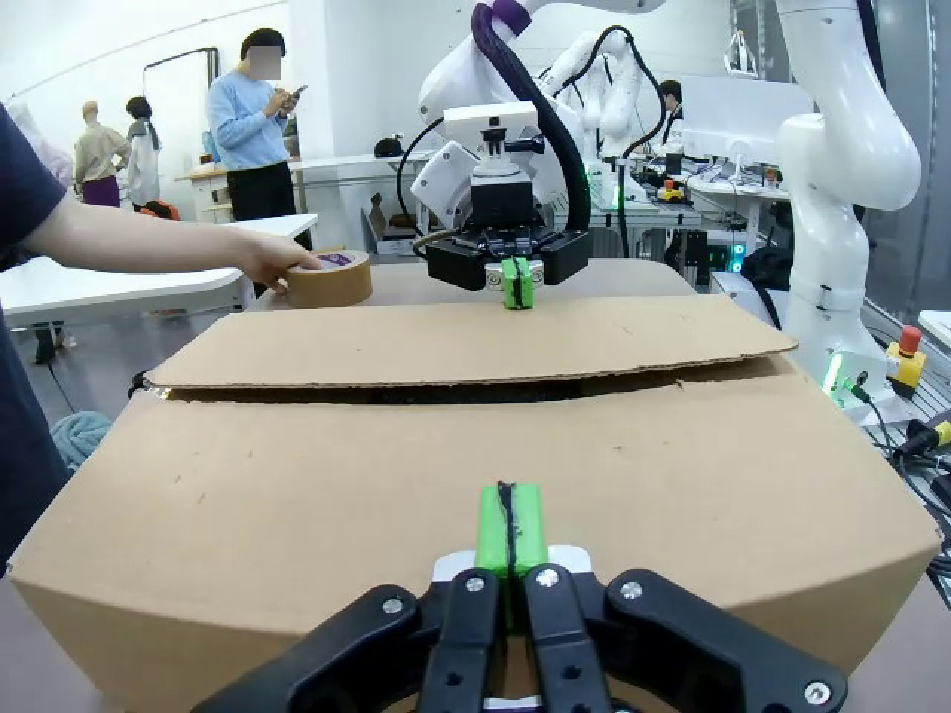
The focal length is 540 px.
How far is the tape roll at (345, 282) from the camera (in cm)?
69.0
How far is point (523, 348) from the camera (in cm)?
28.0
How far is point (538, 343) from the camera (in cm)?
28.5
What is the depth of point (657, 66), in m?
4.253
